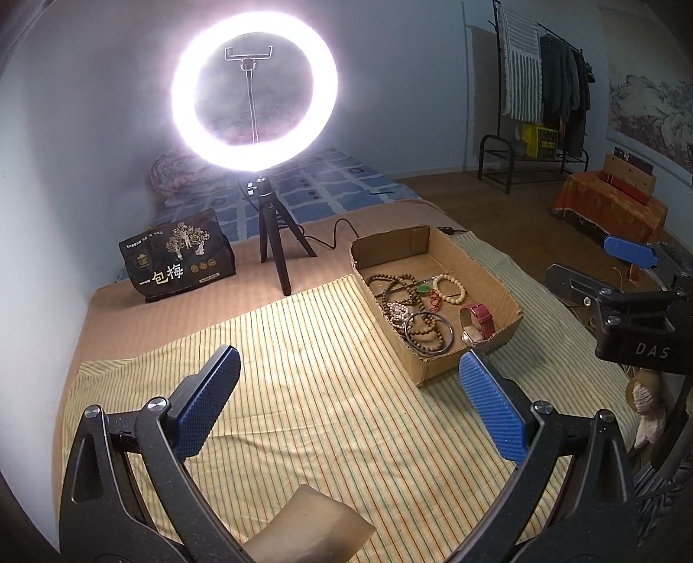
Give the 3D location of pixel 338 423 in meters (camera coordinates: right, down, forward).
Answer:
(-0.010, 0.171, 0.271)

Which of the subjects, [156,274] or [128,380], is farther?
[156,274]

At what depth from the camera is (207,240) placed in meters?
0.47

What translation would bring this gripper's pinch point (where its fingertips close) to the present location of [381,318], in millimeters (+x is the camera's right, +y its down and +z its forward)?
(45, 23, 207)

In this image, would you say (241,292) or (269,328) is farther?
(241,292)

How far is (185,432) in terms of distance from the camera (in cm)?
6.1

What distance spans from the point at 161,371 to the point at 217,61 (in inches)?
18.98

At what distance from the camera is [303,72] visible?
290 millimetres

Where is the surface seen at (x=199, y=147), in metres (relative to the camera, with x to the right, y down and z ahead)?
(-0.231, -0.198, 0.339)

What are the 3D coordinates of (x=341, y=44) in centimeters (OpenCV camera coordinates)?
(-3.3, -144.3, 121.9)

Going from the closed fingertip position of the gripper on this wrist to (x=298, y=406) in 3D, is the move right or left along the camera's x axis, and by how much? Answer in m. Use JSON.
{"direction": "left", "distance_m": 0.058}

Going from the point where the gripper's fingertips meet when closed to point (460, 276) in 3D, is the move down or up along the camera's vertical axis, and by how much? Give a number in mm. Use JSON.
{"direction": "up", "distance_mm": 31}

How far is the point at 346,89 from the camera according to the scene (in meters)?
1.42

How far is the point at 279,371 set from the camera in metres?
0.33

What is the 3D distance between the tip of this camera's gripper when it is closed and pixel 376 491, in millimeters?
202

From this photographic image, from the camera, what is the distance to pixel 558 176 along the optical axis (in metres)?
1.94

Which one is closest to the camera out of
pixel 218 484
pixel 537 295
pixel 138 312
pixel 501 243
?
pixel 218 484

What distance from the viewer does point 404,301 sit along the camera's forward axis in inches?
15.95

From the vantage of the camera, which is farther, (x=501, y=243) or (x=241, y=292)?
(x=501, y=243)

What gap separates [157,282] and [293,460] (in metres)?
0.44

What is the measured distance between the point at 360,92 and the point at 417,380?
5.755 ft

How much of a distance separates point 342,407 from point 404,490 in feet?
0.41

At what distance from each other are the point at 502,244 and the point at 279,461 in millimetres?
1258

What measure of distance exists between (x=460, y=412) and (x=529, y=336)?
0.17 m

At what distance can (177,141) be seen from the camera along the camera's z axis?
92.0cm

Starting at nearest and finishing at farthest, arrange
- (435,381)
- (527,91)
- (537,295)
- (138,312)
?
(435,381)
(537,295)
(138,312)
(527,91)

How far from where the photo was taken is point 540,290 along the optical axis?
402 mm
